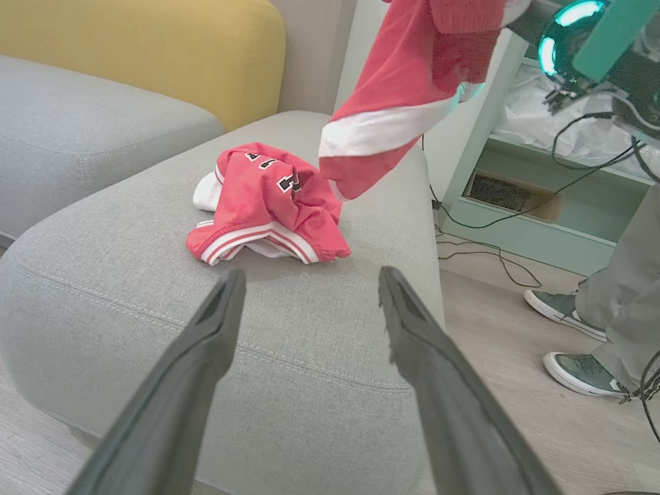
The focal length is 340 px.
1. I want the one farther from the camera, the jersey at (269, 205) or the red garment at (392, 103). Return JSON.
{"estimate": "jersey"}
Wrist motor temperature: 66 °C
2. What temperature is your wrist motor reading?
66 °C
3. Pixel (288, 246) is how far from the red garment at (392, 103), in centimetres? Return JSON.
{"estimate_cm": 19.9}
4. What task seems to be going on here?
Red and white clothing is being picked up from a grey sofa.
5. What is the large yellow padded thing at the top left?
A sofa cushion or backrest.
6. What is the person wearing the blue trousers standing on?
The floor, but the trousers are grey.
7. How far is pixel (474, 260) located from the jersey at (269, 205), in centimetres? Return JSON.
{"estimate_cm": 113.9}
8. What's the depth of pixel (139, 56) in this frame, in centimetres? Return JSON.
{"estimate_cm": 103.7}
